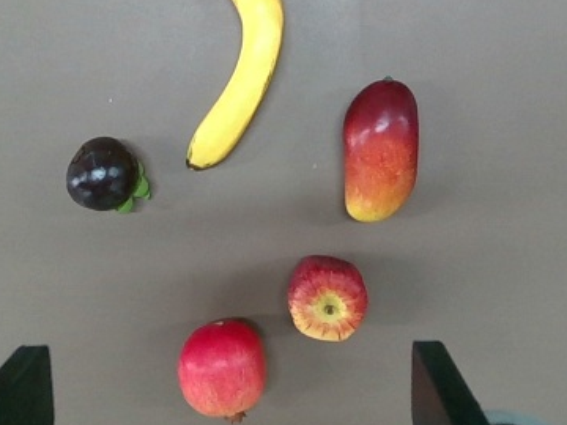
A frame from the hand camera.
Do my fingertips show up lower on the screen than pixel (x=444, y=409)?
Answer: No
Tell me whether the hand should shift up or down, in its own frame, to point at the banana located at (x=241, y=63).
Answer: Up
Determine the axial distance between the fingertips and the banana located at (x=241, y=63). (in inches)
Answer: 13.9 inches
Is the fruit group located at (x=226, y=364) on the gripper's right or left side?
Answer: Left
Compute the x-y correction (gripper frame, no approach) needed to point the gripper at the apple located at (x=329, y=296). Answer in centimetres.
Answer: Right: 5.5 centimetres, then down: 10.6 centimetres
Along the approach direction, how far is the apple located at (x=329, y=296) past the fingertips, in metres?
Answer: 0.327 metres
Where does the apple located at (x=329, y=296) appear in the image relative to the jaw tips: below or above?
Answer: Above
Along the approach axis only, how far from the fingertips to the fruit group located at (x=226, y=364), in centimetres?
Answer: 32.6 centimetres
